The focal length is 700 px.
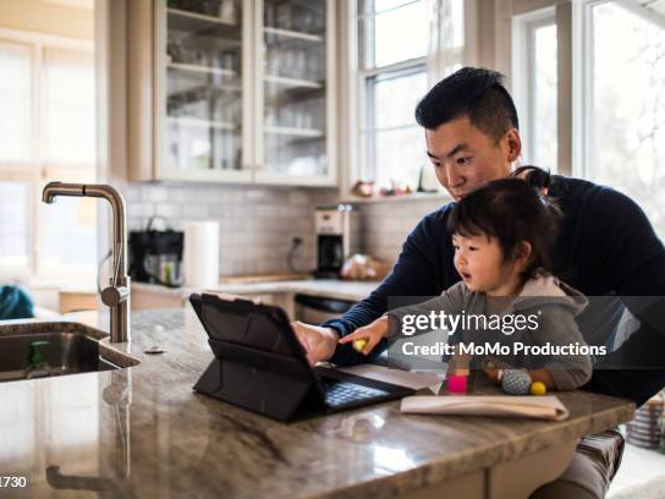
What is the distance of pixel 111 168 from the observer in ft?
12.6

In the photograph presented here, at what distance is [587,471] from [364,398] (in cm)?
43

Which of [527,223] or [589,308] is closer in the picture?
[527,223]

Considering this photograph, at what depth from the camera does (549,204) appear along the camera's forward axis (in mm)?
1380

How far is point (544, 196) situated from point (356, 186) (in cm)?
293

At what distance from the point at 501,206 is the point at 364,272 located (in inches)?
110

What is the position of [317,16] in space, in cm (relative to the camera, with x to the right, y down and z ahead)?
(-9, -144, 436)

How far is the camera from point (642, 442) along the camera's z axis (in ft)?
11.7

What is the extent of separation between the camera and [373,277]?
4.07 m

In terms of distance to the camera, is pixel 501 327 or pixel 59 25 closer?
pixel 501 327

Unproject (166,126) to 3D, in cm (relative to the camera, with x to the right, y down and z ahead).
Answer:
(-91, -67, 384)

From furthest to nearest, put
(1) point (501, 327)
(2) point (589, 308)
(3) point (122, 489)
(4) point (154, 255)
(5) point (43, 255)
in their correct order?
(5) point (43, 255) → (4) point (154, 255) → (2) point (589, 308) → (1) point (501, 327) → (3) point (122, 489)

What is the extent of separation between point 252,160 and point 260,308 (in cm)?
318

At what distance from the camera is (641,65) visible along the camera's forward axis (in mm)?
3094

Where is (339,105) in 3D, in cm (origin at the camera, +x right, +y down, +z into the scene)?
(4, -90, 440)

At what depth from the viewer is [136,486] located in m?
0.73

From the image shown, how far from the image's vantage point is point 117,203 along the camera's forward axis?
5.57 ft

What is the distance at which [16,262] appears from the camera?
19.8 feet

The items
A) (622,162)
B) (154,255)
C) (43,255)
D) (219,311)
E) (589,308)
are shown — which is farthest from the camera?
(43,255)

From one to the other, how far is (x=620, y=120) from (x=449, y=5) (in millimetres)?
1092

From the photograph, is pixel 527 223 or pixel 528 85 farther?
pixel 528 85

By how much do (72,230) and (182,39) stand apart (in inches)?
118

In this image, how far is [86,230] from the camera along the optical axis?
6.41 metres
